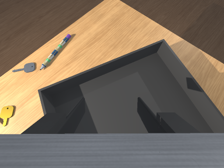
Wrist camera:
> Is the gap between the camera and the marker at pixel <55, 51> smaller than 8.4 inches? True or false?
False
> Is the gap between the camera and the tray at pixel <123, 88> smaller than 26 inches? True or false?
True
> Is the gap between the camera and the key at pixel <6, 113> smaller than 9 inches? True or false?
False
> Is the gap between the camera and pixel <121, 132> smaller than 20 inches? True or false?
True
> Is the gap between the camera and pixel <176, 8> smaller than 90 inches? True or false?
True
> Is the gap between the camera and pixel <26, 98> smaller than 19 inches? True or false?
True
